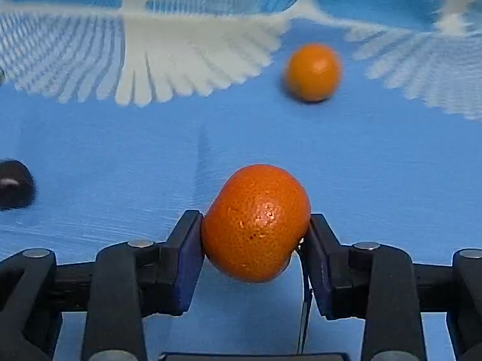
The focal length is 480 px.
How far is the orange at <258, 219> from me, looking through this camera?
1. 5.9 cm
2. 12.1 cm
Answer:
2
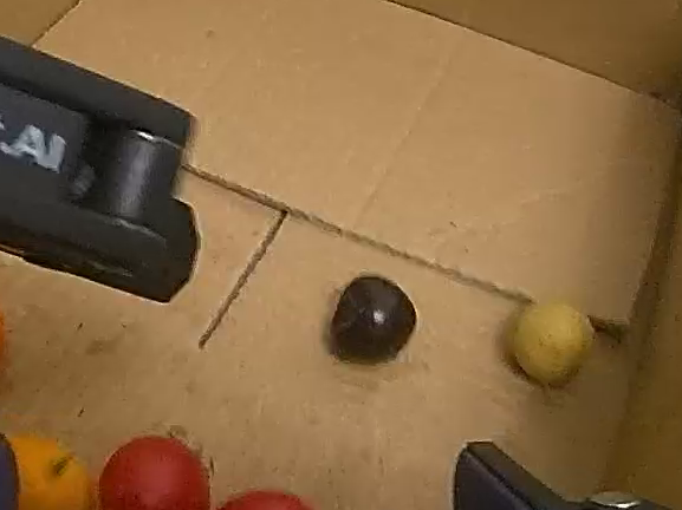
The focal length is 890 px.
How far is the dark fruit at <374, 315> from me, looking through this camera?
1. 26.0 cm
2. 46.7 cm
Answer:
1
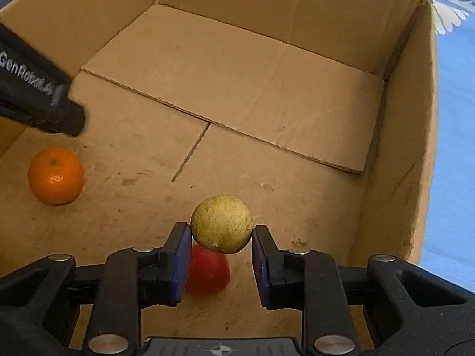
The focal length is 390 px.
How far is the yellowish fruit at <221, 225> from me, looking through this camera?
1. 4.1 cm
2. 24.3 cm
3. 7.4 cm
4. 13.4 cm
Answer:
4
